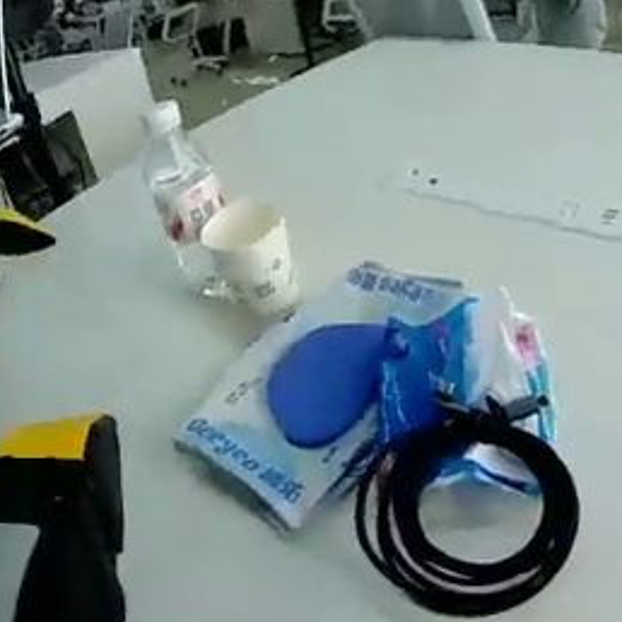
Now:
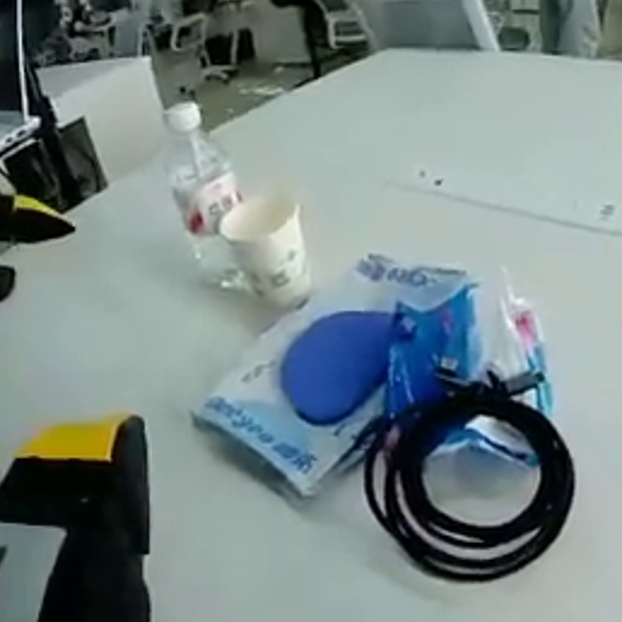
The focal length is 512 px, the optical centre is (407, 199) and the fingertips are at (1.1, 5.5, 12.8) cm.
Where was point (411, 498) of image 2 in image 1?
[406, 534]
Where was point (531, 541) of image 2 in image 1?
[532, 577]
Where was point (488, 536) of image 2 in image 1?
[487, 573]
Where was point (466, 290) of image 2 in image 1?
[463, 305]
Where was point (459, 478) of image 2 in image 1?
[456, 507]
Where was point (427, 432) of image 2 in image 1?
[423, 463]
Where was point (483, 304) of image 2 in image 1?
[481, 323]
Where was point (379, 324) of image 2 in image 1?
[371, 337]
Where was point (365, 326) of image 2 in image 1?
[355, 340]
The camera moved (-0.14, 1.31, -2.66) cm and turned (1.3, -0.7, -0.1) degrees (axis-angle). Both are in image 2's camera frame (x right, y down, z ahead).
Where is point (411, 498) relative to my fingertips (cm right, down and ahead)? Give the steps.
Match in image 1: (406, 534)
Lens distortion: too large to triangulate
Estimated depth ≈ 24.6 cm
Right of the camera ≈ 0.2 cm
Down from the camera ≈ 16.4 cm
Offset = (right, down, depth) − fingertips = (0.2, 16.4, 24.6) − (1.1, 5.5, 12.8) = (-0.9, 10.9, 11.8) cm
Between the fingers? no
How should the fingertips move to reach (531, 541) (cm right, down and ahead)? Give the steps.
Match in image 1: (532, 577)
Lens distortion: too large to triangulate
Estimated depth ≈ 22.3 cm
Right of the camera ≈ 6.6 cm
Down from the camera ≈ 18.3 cm
Offset = (right, down, depth) − fingertips = (6.6, 18.3, 22.3) − (1.1, 5.5, 12.8) = (5.5, 12.8, 9.5) cm
Between the fingers? no
